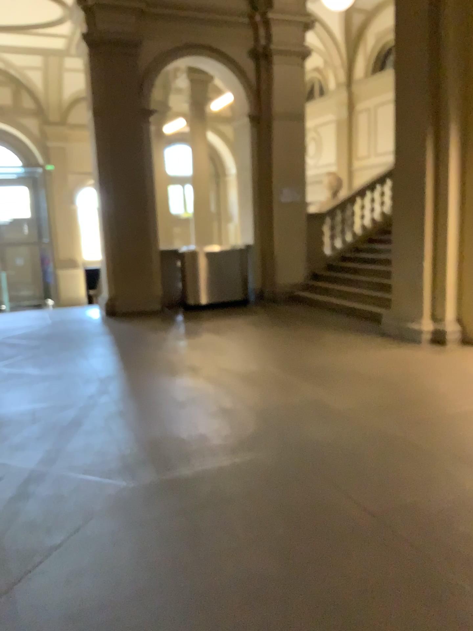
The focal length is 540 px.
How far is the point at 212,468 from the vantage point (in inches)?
126

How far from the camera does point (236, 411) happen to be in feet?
13.5

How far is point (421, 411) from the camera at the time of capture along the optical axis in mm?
3939

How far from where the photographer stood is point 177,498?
2850mm

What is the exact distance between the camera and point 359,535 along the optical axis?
2467 mm

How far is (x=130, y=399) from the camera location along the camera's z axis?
4.42 meters

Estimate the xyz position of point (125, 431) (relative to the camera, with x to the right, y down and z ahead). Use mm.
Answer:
(-783, 824, 3771)

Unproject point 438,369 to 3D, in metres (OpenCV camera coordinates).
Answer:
(1.83, 0.51, 4.91)

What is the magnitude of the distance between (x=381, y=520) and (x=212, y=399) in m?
2.03

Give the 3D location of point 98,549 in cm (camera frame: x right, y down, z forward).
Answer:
(-63, 106, 243)

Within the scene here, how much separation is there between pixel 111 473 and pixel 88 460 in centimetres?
25

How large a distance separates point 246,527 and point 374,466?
953mm

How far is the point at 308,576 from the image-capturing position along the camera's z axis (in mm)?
2193

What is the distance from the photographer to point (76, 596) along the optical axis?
7.01 ft

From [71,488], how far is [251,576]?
1.26 m

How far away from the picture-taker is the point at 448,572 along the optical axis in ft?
7.24
